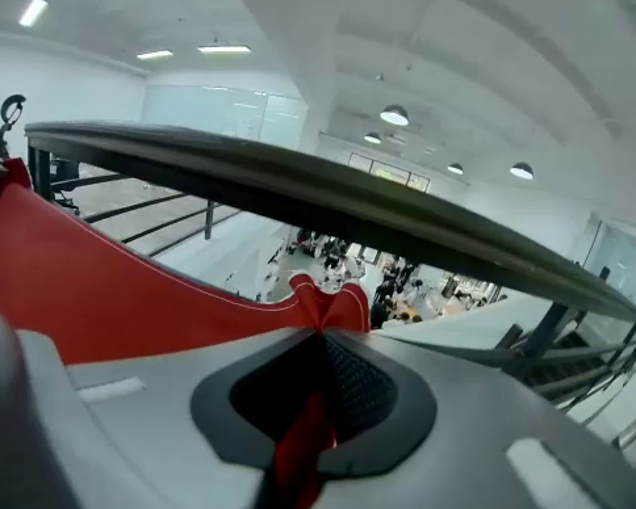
### Guess how far the point at <379, 228> is from the lens.
0.18 meters

### Range to the point at <431, 70>?
2.42 meters

### quick q: the point at <266, 135> under 7.9 meters from the cam? (Y/N)
Y

### Out of the point at <423, 74> and the point at <224, 110>, which one is the farther away?
the point at <224, 110>

### Compute the depth of the point at <254, 105> in camera coordinates.
3.85 meters

### Measure how far the point at <379, 228> and the point at <431, 70> are from each other.
4.49 meters

### Camera-to-point at <459, 268> range?
0.20 meters

### Checking: how far is the point at <423, 74> from the point at <266, 135>?
3.69 meters

